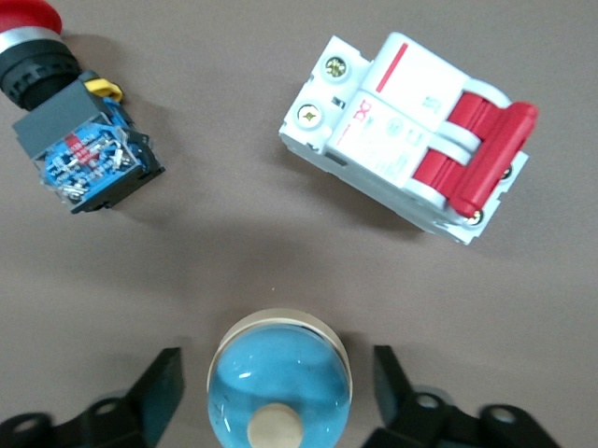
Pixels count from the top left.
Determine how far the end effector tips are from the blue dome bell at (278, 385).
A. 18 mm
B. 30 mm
B
